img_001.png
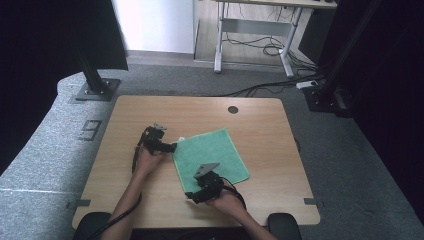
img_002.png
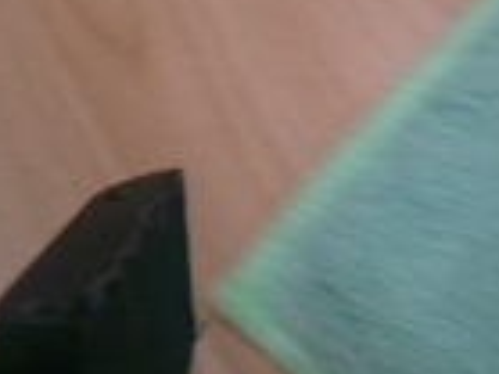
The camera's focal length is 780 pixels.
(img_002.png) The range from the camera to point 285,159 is 0.14 metres.
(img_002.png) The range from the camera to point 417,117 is 0.14 metres.
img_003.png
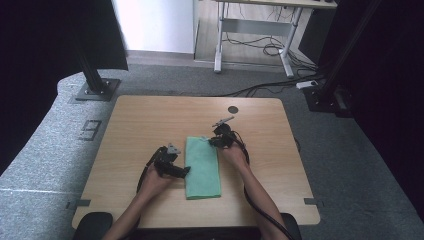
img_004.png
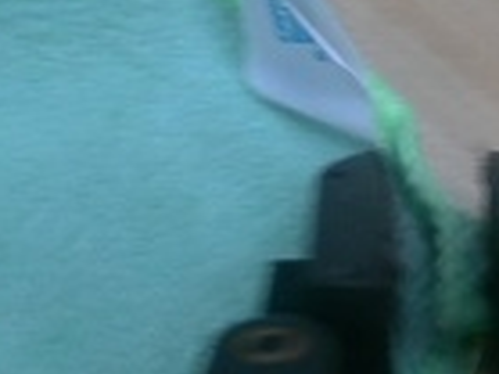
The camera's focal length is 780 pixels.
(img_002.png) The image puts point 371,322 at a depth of 0.12 metres.
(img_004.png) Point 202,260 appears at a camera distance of 0.10 metres.
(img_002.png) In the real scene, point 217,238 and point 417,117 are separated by 0.04 metres, point to point.
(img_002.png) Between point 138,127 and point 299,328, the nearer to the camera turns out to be point 299,328.
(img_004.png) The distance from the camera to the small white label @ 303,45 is 0.11 metres.
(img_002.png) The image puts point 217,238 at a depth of 0.14 metres.
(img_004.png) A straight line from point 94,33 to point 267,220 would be 0.04 metres long.
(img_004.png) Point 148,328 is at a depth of 0.10 metres.
